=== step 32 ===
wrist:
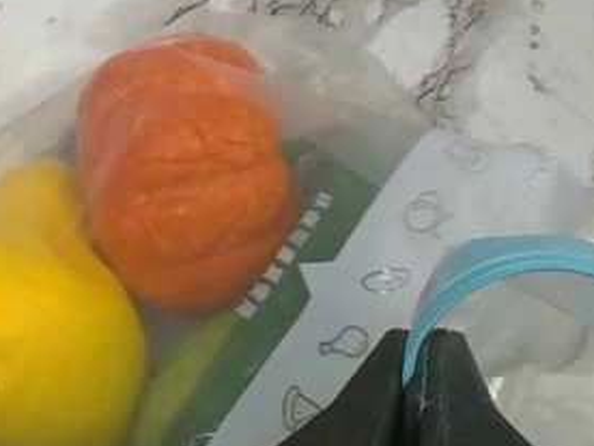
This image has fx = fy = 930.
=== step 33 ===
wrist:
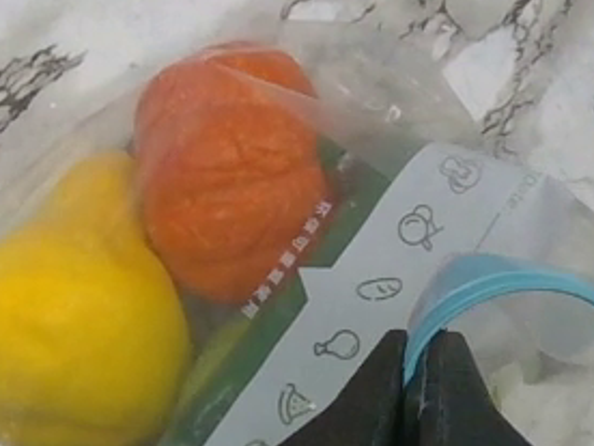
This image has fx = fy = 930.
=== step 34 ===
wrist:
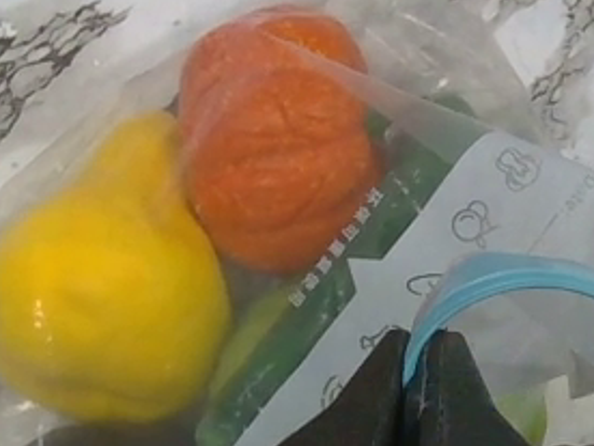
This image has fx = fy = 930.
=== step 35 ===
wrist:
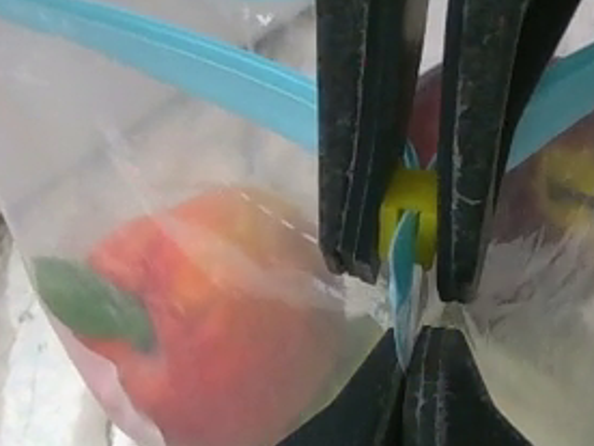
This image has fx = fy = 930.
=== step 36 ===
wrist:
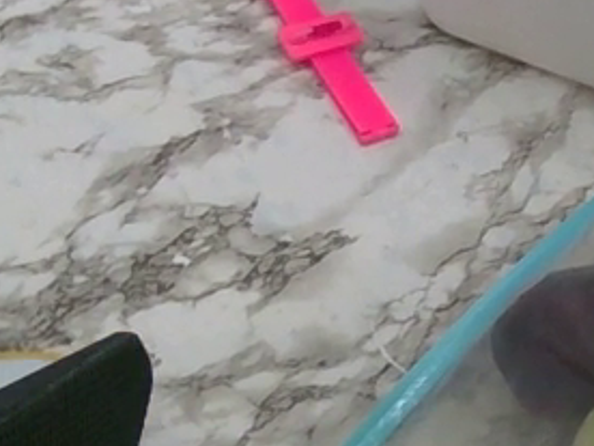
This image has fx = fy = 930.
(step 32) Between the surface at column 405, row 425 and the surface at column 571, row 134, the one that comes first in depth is the surface at column 405, row 425.
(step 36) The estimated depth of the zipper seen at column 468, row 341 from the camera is 465 millimeters.
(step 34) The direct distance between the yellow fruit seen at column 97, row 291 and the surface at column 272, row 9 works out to 125 millimeters.
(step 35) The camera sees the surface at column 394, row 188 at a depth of 125 millimeters.
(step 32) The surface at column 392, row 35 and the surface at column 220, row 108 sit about 143 millimeters from each other.
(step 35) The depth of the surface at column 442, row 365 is 121 millimeters.
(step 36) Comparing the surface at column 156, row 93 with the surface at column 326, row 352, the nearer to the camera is the surface at column 326, row 352.
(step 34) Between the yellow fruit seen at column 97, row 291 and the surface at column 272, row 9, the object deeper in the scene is the surface at column 272, row 9.
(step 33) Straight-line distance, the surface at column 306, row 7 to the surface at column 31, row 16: 95 millimeters.
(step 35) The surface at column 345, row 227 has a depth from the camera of 125 millimeters.
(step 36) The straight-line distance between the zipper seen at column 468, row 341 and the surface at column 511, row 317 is 57 millimeters.
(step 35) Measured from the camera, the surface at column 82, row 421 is 454 millimeters away.
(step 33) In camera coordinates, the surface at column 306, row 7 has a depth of 353 millimeters.
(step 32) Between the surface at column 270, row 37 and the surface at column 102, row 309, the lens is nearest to the surface at column 102, row 309.
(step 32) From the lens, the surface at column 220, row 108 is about 232 millimeters away.
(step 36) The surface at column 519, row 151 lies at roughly 555 millimeters from the camera.
